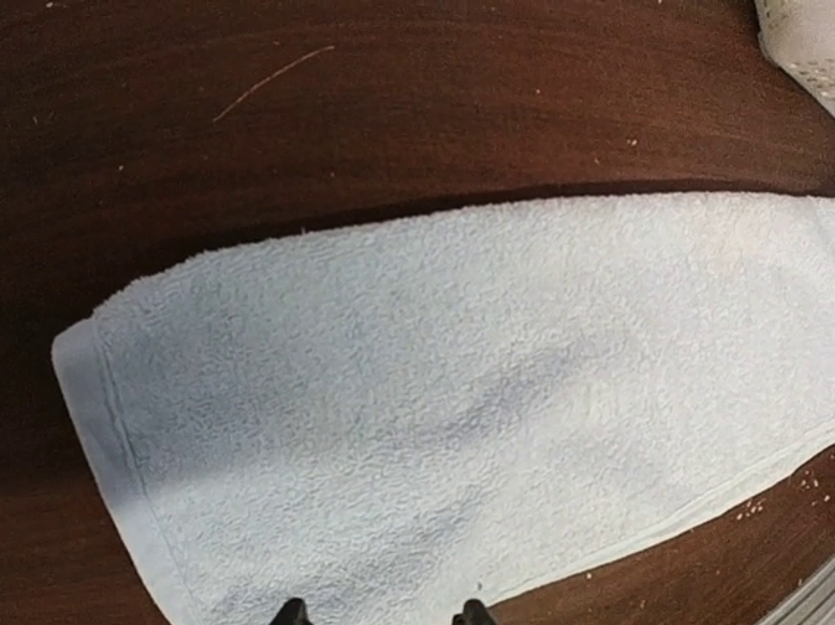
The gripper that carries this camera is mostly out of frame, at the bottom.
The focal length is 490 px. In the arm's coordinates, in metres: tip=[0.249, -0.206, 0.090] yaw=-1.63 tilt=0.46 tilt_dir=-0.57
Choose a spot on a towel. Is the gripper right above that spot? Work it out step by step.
Towel: pixel (383, 424)
Where the gripper would land: (331, 510)
Gap right in the image ≈ 0.018 m
Gap up in the image ≈ 0.030 m
Image right, in the arm's axes = (cos(yaw), sin(yaw)) = (cos(-1.63), sin(-1.63)) = (-0.059, -0.998)
Image up, in the arm's axes = (-sin(yaw), cos(yaw)) = (0.998, -0.059)
Move = gap right * image right + gap up * image up = 0.018 * (-0.059, -0.998) + 0.030 * (0.998, -0.059) = (0.029, -0.020) m
Target = tip + move = (0.249, -0.206) + (0.029, -0.020) = (0.278, -0.226) m
Length of the move = sqrt(0.029^2 + (-0.020)^2) = 0.035 m
Lined up (within 0.02 m)? 0.035 >= 0.02, so no
